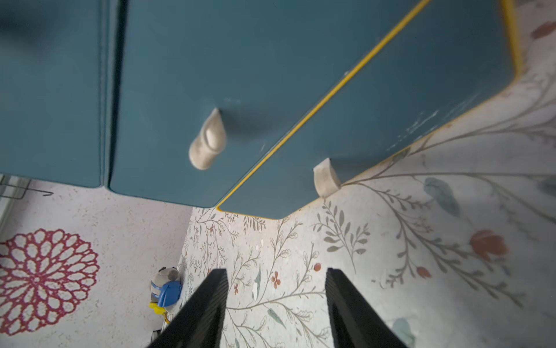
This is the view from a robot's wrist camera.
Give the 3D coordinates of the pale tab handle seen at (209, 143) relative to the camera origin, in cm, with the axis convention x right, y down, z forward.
(-2.6, -1.0, 7.6)

